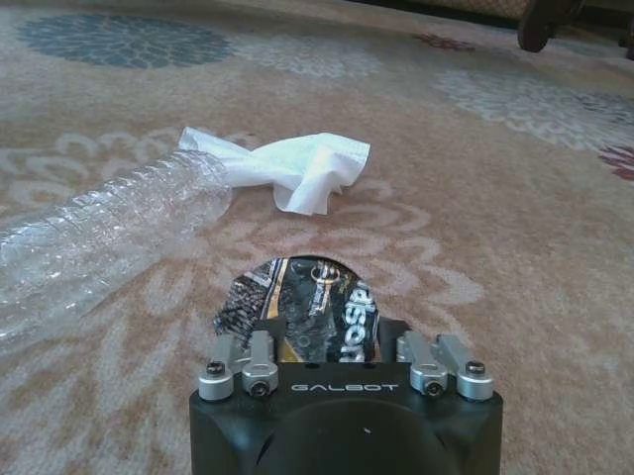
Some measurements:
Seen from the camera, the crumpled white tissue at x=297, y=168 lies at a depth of 345 mm.
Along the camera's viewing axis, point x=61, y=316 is 231 mm out.
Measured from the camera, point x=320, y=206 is 346 mm away.
